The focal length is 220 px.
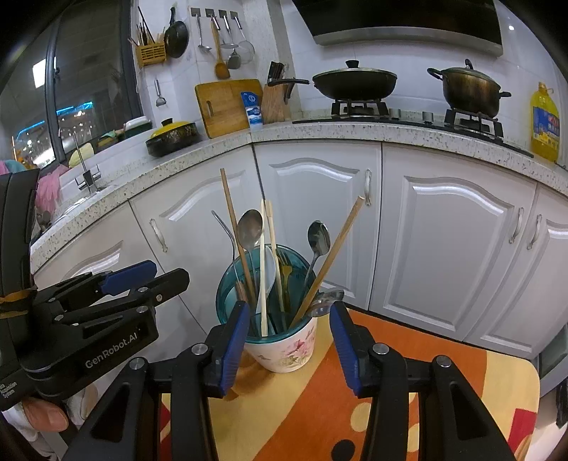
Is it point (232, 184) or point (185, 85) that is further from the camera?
point (185, 85)

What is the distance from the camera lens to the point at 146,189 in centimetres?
46.2

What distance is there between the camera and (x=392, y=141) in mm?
422

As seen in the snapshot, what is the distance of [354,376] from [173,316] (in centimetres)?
70.5

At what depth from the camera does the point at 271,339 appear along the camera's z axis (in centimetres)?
20.2

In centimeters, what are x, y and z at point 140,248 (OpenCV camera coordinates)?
(-39.0, -0.8, 49.3)

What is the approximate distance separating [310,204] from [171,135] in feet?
2.101

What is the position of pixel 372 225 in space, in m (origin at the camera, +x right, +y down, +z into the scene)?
(0.261, -0.079, 0.623)

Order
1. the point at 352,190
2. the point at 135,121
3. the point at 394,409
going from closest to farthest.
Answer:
the point at 394,409 < the point at 352,190 < the point at 135,121

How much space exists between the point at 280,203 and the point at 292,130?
29.7 centimetres

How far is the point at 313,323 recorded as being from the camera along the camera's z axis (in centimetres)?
23.0

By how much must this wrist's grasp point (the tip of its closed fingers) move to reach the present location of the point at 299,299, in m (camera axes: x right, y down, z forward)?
(0.016, 0.022, 0.137)

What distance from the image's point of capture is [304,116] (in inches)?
42.34

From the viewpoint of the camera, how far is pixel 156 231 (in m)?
0.511

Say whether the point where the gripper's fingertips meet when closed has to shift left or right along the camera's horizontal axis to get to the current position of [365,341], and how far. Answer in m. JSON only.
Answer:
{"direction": "right", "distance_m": 0.032}

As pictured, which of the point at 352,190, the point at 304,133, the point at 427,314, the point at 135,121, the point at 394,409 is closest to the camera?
the point at 394,409

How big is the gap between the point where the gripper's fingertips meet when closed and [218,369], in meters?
0.069

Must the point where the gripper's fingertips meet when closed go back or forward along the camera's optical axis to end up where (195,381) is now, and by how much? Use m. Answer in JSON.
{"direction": "back", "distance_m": 0.073}

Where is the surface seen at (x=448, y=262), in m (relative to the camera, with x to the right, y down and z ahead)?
(0.478, 0.033, 0.513)

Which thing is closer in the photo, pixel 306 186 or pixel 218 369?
pixel 218 369

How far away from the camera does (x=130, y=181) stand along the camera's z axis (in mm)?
402

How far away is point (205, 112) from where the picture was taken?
769 millimetres

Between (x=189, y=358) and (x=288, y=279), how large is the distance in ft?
0.708

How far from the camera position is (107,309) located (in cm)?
8.7

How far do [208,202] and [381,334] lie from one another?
1.939 ft

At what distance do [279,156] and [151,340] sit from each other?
0.687 metres

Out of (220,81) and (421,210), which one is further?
(220,81)
